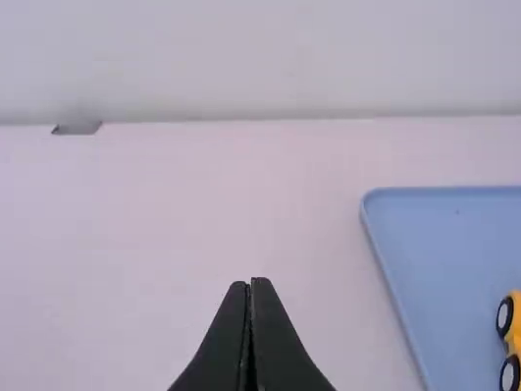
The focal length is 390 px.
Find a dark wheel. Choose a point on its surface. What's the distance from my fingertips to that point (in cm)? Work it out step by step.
Where the fingertips would meet: pixel (253, 301), depth ≈ 9.5 cm
Dark wheel: pixel (507, 307), depth ≈ 27.9 cm
Ahead = object depth - fingertip depth = 27.9 - 9.5 = 18.4 cm
Right of the fingertips ≈ 18.8 cm
Down from the fingertips ≈ 7.4 cm
Distance = √(ahead² + right² + down²) = √(18.4² + 18.8² + 7.4²) = 27.3 cm
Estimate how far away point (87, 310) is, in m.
0.303
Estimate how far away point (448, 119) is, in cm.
55.9
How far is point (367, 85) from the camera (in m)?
0.570
